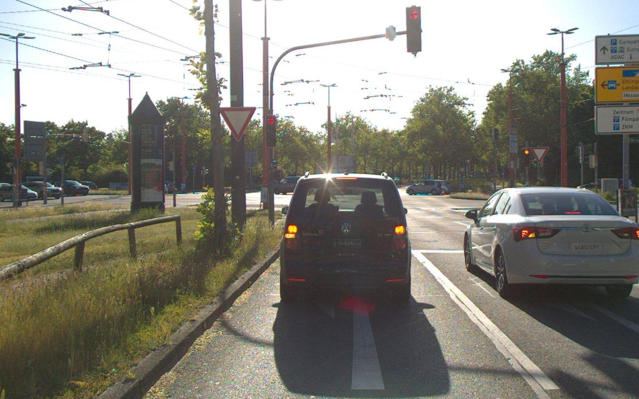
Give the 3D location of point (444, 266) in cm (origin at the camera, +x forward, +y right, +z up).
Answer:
(1198, 232, -118)

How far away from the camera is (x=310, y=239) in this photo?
8036mm

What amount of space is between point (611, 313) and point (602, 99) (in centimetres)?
1630

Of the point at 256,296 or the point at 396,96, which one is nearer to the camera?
the point at 256,296

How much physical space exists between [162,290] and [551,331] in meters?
4.70

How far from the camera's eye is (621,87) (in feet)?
71.4

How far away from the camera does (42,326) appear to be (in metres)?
5.07

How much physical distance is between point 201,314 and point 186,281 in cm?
200

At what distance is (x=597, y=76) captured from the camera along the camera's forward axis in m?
21.9

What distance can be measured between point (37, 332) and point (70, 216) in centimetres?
2336

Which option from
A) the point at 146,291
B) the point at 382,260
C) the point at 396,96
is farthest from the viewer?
the point at 396,96

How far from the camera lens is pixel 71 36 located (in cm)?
2258

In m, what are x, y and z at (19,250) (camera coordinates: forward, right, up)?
(14.10, -6.33, -1.02)

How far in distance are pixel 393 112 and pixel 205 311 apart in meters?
32.5

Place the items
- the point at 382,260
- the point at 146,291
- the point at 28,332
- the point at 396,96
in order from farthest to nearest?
the point at 396,96
the point at 382,260
the point at 146,291
the point at 28,332

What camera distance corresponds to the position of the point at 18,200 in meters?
51.4

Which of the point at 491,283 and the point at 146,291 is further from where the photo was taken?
the point at 491,283

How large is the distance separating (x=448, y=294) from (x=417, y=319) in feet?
5.68

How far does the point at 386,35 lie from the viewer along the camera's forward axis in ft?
56.2

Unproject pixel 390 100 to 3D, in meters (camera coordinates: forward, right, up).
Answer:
(36.15, 3.98, 5.29)

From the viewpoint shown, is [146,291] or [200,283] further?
[200,283]

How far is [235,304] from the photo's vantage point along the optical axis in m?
8.23

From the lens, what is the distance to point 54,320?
548 cm
